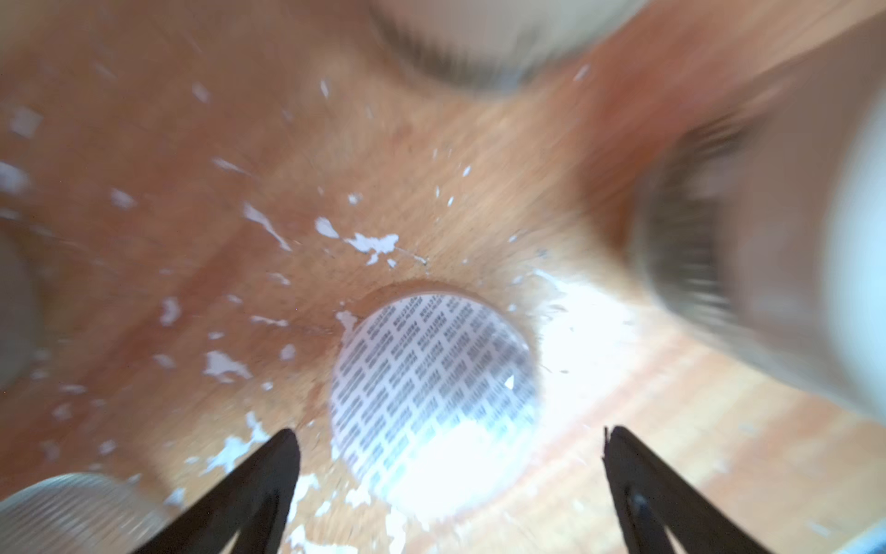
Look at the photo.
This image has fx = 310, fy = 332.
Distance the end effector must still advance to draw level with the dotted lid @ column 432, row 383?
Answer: approximately 2.8 cm
